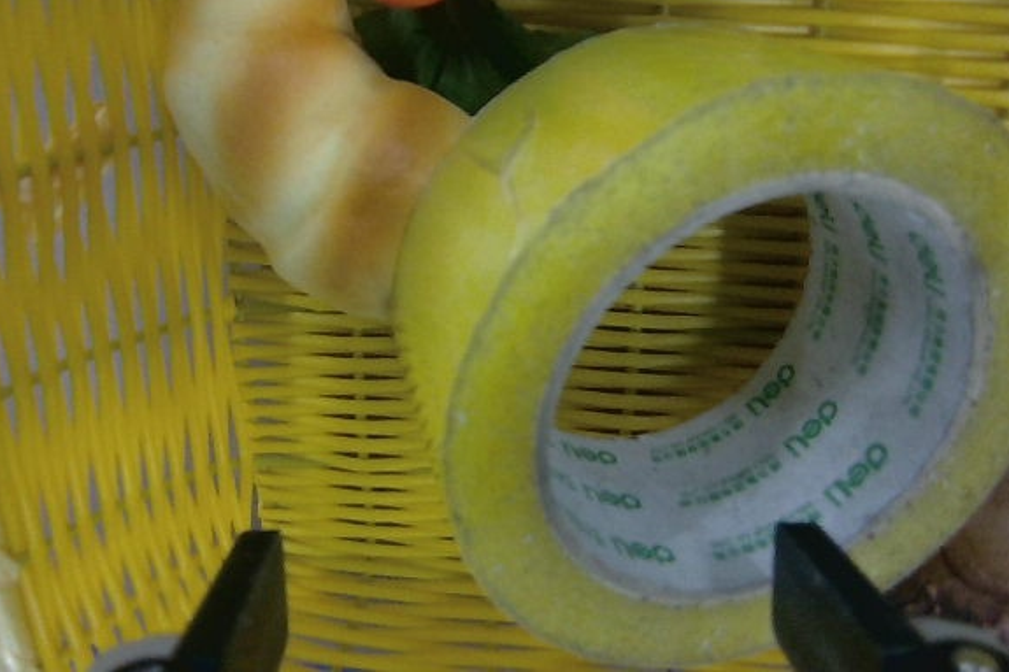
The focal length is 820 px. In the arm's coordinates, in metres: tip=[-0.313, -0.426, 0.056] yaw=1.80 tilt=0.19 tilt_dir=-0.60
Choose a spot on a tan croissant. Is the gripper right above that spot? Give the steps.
Tan croissant: at (316, 150)
Spot straight below the gripper: (523, 544)
Error right in the image ≈ -0.042 m
Error up in the image ≈ 0.076 m
Image right, in the arm's axes = (cos(yaw), sin(yaw)) = (cos(1.80), sin(1.80)) = (-0.227, 0.974)
Image up, in the arm's axes = (-sin(yaw), cos(yaw)) = (-0.974, -0.227)
Move = error right · image right + error up · image up = -0.042 · (-0.227, 0.974) + 0.076 · (-0.974, -0.227) = (-0.064, -0.058) m
New position = tip + move = (-0.313, -0.426) + (-0.064, -0.058) = (-0.377, -0.484) m
Length of the move = √((-0.064)² + (-0.058)²) = 0.086 m
Lined up (within 0.02 m)? 0.086 ≥ 0.02, so no
